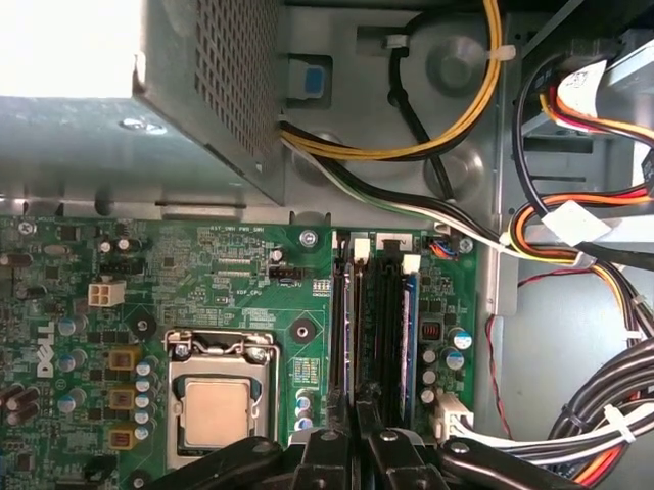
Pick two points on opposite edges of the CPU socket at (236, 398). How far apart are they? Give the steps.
Actual size ≈ 5.0 cm
Endpoints: (168, 399), (279, 398)
Size in pixels = √((279 − 168)² + (399 − 398)²) = 111 px
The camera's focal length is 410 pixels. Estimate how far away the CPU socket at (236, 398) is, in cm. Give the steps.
Distance from the camera = focal length × actual size / size in pixels = 410 × 5.0 / 111 = 18.5 cm
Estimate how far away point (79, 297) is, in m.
0.187
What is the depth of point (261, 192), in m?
0.139
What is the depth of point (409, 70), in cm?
19.6
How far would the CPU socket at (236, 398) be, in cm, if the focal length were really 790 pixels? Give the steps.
Distance from the camera = focal length × actual size / size in pixels = 790 × 5.0 / 111 = 35.6 cm
